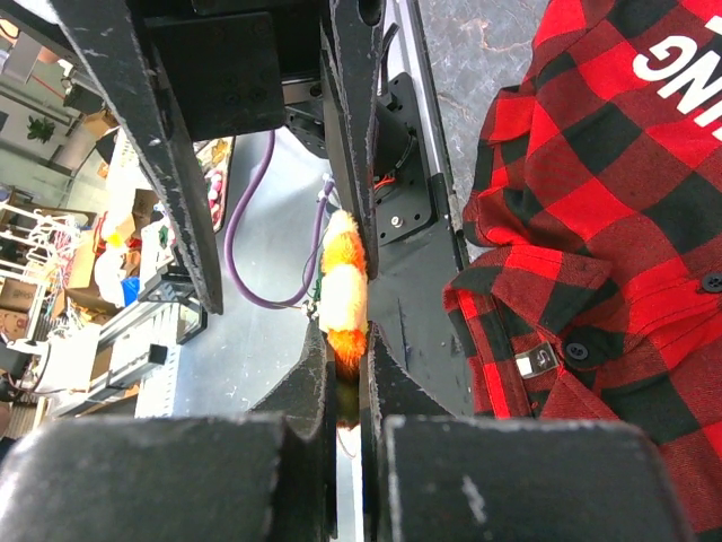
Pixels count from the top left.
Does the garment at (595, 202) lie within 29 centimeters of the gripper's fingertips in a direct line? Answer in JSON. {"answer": true}
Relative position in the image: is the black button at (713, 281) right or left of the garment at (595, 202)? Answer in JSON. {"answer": "right"}
